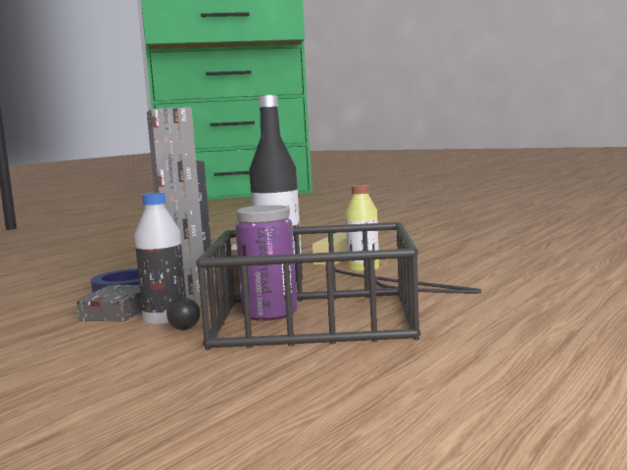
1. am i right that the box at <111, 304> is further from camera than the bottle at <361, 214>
no
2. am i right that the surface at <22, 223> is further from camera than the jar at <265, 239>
yes
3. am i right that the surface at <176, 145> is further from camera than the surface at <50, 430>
yes
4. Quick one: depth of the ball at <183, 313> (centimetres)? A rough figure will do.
The photo places the ball at <183, 313> at a depth of 86 cm.
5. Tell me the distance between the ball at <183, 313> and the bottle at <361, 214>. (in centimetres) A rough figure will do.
Taking depth into account, the ball at <183, 313> and the bottle at <361, 214> are 40 cm apart.
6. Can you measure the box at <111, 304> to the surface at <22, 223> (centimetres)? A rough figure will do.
The estimated distance from the surface at <22, 223> to the box at <111, 304> is 120 cm.
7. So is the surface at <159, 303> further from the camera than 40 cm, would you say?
yes
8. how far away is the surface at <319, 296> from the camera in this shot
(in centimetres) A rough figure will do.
The estimated depth of the surface at <319, 296> from the camera is 99 cm.
